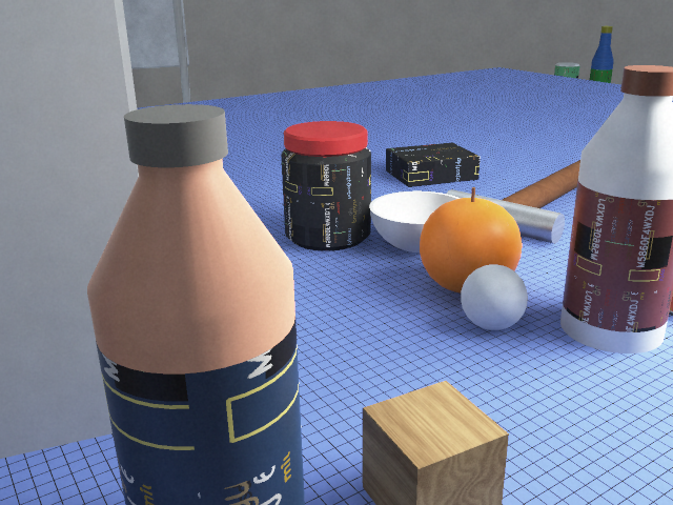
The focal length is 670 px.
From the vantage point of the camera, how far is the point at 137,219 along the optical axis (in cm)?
20.3

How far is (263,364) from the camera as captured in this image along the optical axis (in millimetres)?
214

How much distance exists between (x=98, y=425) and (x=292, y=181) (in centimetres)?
26.6

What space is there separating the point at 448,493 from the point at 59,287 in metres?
0.20

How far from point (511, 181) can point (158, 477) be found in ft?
1.97

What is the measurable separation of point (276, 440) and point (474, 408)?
0.322 feet

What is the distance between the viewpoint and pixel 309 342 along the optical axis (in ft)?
1.40

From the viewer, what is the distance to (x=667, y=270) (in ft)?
1.27

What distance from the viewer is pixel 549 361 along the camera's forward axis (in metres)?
0.40

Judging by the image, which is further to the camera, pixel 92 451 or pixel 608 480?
pixel 92 451

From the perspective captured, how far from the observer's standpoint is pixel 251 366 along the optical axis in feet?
0.69

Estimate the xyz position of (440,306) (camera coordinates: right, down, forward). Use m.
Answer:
(0.073, 0.038, 0.468)

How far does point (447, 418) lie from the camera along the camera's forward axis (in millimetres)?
280

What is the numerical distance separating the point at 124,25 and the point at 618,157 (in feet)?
0.87

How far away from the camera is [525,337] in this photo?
42.6cm

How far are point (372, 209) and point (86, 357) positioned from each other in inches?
11.32

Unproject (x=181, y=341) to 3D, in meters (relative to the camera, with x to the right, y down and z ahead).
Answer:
(-0.046, 0.026, 0.199)

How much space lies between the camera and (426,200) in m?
0.60

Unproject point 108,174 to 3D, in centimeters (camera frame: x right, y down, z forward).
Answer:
(-10.1, -3.5, 30.0)
